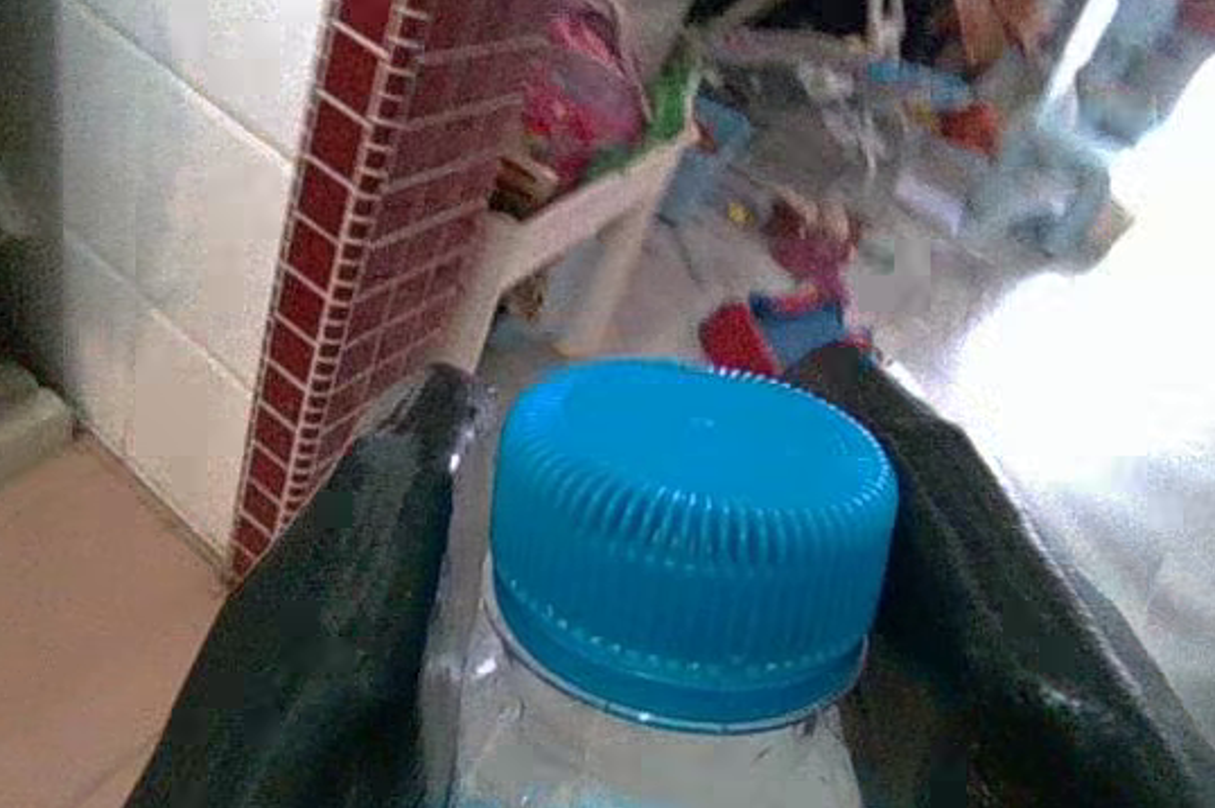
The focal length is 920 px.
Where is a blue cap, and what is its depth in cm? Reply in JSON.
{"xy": [692, 533], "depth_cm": 5.9}
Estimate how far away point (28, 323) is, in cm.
98.3
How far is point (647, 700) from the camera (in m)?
0.062
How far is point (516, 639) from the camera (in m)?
0.068
